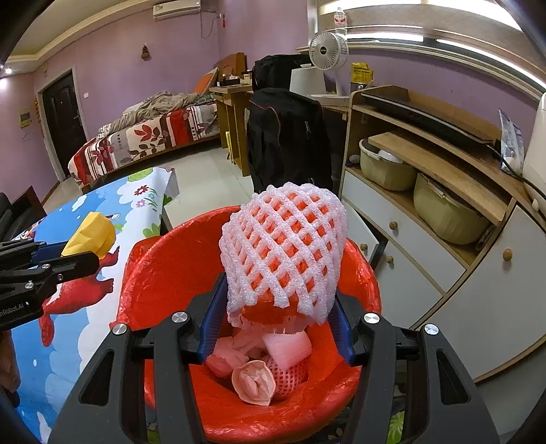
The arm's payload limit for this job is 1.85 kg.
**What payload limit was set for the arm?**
1.85 kg

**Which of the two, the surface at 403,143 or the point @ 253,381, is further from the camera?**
The farther one is the surface at 403,143.

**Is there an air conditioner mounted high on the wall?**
Yes, near the top.

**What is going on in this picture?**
Black gripper fingers hold a red-and-white patterned item above a red tub with pinkish items in it, in a room with purple walls, a bed and wooden shelves.

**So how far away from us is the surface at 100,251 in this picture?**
Approximately 12.6 cm.

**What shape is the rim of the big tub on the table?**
Round

